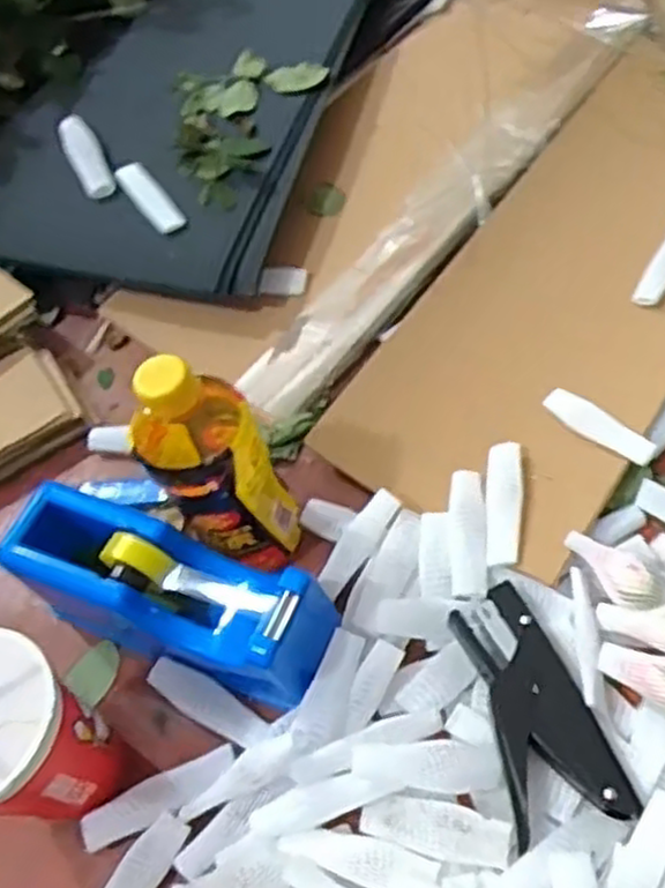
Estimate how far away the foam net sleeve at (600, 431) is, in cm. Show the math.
Opposite edges: (548, 394), (651, 461)
Real size ≈ 8.8 cm
Size in the image = √((651 − 548)² + (461 − 394)²) = 123 px
Focal length ≈ 840 px
Depth = focal length × real size / size in the image = 840 × 8.8 / 123 = 60.1 cm
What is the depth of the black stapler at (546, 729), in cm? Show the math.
Opposite edges: (454, 609), (529, 847)
Real size ≈ 14.9 cm
Size in the image = √((529 − 454)² + (847 − 609)²) = 250 px
Depth = focal length × real size / size in the image = 840 × 14.9 / 250 = 50.1 cm
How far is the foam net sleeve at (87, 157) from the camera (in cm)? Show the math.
Opposite edges: (66, 116), (107, 198)
Real size ≈ 8.0 cm
Size in the image = √((107 − 66)² + (198 − 116)²) = 92 px
Depth = focal length × real size / size in the image = 840 × 8.0 / 92 = 73.0 cm
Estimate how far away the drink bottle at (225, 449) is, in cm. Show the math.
Opposite edges: (141, 362), (285, 566)
Real size ≈ 15.3 cm
Size in the image = √((285 − 141)² + (566 − 362)²) = 250 px
Depth = focal length × real size / size in the image = 840 × 15.3 / 250 = 51.4 cm
